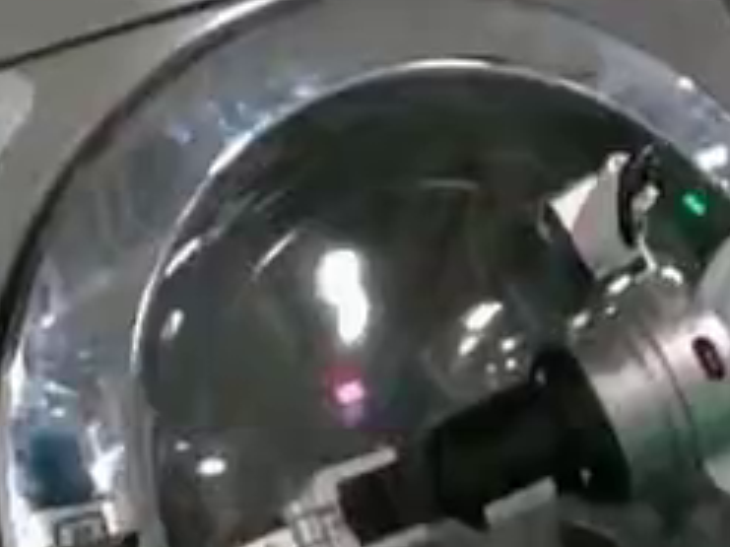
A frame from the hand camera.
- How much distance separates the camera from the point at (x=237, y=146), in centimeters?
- Maybe 54.0 centimeters.
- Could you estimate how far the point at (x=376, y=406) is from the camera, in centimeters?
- 55.1 centimeters from the camera.
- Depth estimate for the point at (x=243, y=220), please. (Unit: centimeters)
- It's about 55.4 centimeters away.
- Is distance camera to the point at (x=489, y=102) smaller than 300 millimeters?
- No.
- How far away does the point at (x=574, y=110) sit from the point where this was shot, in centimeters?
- It's about 59.3 centimeters away.
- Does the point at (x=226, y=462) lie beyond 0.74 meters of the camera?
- No.
